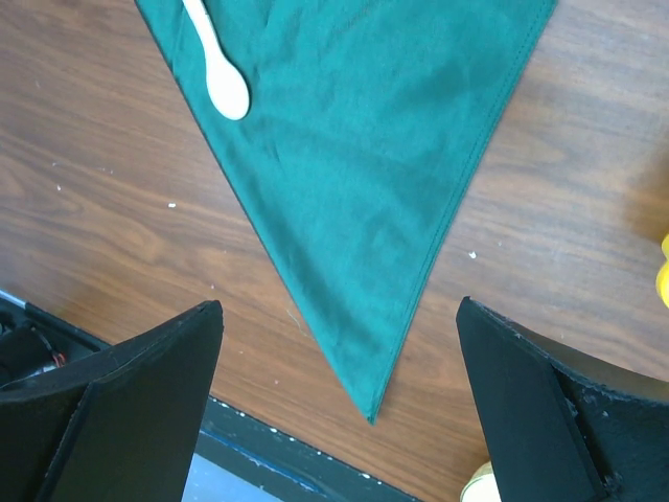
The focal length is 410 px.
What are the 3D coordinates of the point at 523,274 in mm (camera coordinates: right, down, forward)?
(132, 12, 300)

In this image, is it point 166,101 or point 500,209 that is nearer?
point 500,209

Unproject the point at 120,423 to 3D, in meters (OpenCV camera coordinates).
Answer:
(-0.045, 0.033, 0.082)

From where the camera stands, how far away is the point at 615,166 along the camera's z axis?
0.828ft

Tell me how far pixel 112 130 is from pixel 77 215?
12.2 cm

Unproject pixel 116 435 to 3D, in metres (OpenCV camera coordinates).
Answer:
(-0.045, 0.035, 0.081)

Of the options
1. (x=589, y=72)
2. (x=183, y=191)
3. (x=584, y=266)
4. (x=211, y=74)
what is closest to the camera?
(x=589, y=72)

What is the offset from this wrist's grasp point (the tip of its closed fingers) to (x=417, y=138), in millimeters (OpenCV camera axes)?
(53, -101, 136)

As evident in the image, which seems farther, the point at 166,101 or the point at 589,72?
the point at 166,101

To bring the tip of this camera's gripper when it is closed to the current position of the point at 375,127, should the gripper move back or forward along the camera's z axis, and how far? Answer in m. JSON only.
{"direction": "forward", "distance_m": 0.143}

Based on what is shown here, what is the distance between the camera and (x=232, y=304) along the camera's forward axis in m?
0.416

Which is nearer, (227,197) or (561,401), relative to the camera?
(561,401)

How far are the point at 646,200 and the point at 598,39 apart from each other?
10.2 cm

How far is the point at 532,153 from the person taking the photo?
266 mm

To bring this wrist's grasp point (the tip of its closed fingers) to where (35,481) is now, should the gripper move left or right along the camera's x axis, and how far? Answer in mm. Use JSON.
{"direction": "left", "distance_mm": 46}

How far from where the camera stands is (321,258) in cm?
35.3

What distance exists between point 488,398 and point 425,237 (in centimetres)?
20.3

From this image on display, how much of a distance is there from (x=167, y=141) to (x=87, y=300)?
0.855 feet

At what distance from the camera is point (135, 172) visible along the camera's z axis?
15.36 inches

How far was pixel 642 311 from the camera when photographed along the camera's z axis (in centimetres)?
28.1

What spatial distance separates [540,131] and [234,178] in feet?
0.770

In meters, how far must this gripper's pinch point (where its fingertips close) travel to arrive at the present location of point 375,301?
0.205

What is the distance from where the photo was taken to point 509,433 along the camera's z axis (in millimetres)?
104

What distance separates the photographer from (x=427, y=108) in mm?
276

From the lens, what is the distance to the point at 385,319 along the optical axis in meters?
0.354

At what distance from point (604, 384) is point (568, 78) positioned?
232mm

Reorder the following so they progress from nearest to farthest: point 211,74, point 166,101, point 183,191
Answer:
point 211,74 → point 166,101 → point 183,191
